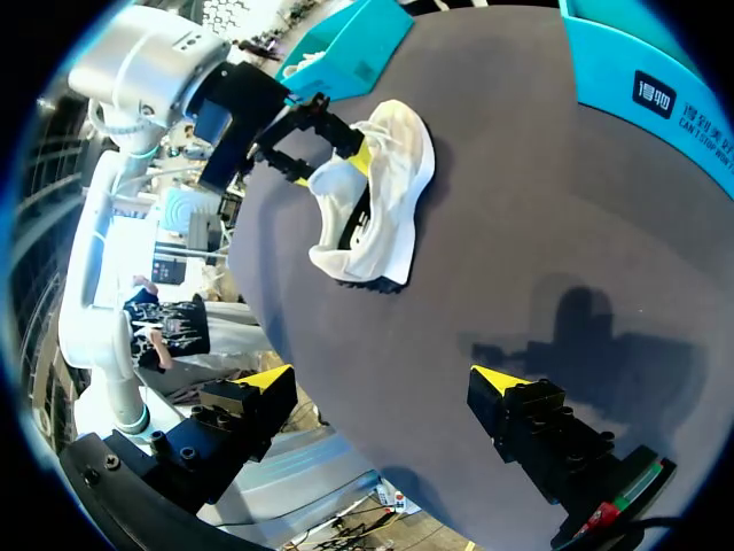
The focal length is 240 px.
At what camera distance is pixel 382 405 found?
0.33m

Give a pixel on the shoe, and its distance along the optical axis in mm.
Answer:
(390, 195), 261 mm

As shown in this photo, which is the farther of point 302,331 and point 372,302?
point 302,331

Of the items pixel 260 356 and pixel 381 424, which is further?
pixel 260 356

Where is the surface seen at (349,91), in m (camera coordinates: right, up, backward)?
(-0.076, 0.429, -0.414)

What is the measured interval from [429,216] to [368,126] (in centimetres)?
14.8

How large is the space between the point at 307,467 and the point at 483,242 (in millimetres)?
694

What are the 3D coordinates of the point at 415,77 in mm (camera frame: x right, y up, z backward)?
(61, 386, -331)

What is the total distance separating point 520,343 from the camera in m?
0.23

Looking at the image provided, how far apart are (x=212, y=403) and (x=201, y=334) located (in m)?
1.59

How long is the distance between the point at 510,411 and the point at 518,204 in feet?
0.78

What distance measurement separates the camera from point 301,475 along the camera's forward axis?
47.1cm

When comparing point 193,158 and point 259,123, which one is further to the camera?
point 193,158

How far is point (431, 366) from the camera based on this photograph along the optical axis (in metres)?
0.29

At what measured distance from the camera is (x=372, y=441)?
13.30 inches

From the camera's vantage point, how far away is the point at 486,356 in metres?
0.25

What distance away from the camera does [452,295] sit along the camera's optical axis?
280mm

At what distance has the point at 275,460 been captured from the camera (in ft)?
1.56
